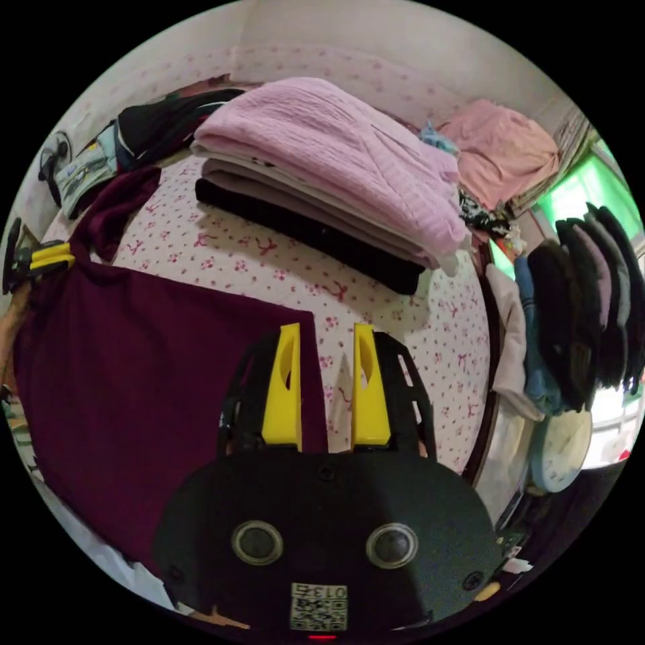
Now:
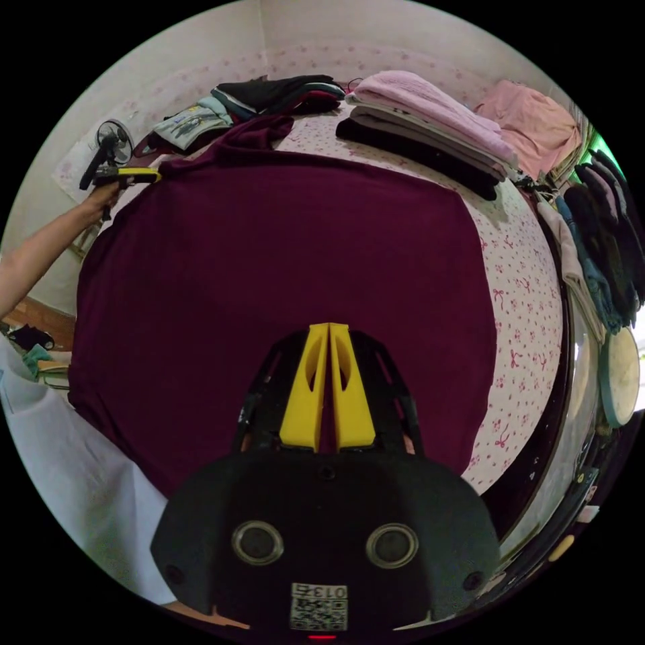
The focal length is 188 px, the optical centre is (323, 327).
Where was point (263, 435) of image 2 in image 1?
on the gripper
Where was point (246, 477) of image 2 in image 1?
on the gripper
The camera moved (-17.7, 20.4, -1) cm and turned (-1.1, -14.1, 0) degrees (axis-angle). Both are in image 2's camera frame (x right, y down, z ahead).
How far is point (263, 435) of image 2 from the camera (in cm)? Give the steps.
Same point in image 1: it moves with the camera, so can't triangulate
Estimated depth ≈ 6.0 cm
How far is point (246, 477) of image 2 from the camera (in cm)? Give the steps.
Same point in image 1: it moves with the camera, so can't triangulate
Estimated depth ≈ 4.2 cm
